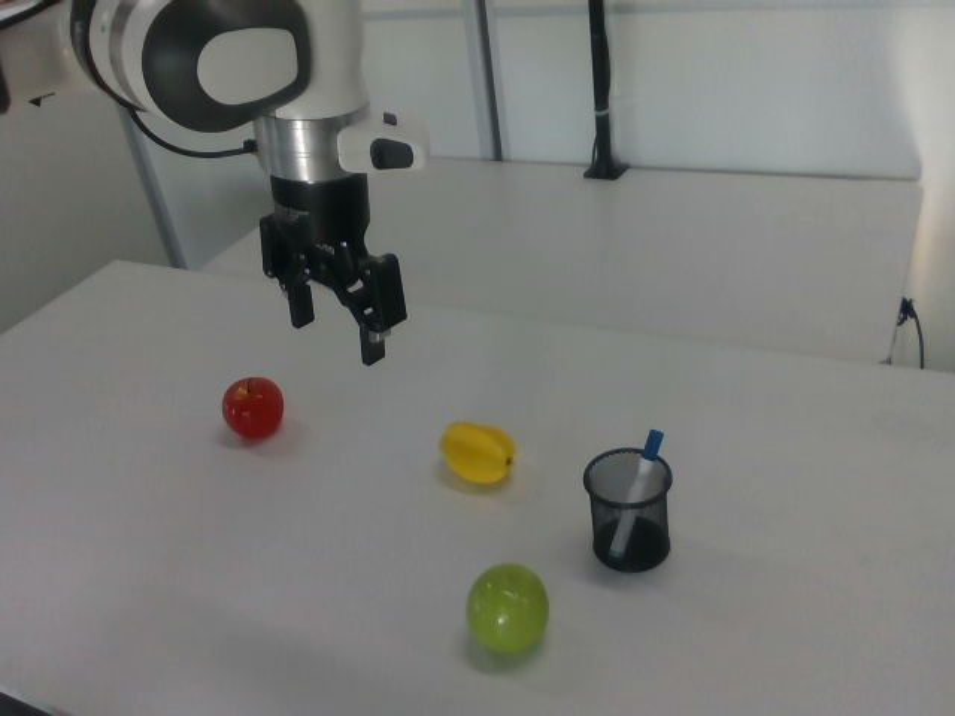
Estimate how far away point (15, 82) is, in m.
0.597
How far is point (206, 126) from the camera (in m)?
0.588
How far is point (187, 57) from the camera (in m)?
0.550
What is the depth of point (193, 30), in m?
0.548
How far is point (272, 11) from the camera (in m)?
0.577
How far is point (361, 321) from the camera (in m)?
0.743
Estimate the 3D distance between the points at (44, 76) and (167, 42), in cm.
12.3
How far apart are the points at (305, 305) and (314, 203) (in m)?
0.150
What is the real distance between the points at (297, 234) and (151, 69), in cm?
18.3
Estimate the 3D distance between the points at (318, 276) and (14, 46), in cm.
27.4
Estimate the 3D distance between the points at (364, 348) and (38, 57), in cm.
31.8
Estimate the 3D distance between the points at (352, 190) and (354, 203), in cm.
1.1
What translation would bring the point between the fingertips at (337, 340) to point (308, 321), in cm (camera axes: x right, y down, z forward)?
-3.1, -1.8, 2.5
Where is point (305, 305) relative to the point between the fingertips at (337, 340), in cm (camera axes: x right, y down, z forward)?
-3.2, -3.3, 1.4
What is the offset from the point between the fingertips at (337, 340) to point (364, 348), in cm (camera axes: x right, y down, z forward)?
2.9, 0.7, -4.2
